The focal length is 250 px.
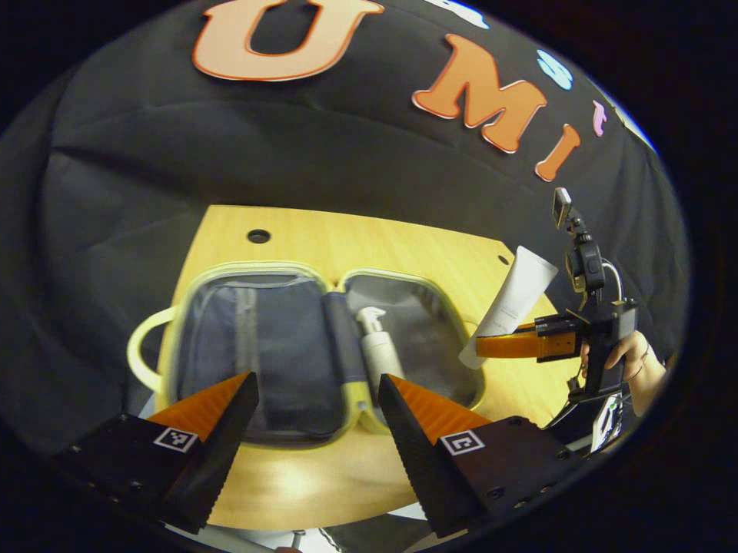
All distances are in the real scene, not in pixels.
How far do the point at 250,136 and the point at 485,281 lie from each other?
768 millimetres

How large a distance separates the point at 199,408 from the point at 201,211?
661mm

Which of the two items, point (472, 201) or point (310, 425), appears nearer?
point (310, 425)

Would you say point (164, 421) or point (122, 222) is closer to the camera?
point (164, 421)

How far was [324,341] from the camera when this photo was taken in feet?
1.146

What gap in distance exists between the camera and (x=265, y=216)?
61.9 cm

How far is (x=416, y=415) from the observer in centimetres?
9.9

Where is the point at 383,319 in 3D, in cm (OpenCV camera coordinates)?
(3.0, 9.6, 48.5)

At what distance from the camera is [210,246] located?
465mm

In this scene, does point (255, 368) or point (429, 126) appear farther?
point (429, 126)

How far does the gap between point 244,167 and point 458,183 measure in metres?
0.583

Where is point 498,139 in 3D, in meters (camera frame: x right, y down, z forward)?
(0.375, -0.411, 0.500)

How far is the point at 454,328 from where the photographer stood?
451 millimetres

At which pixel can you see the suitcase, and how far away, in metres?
[260, 361], 0.301 metres

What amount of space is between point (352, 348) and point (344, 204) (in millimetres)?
505

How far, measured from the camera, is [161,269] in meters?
0.515

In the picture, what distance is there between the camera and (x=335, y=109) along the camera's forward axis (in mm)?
396

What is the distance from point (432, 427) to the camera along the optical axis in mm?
86
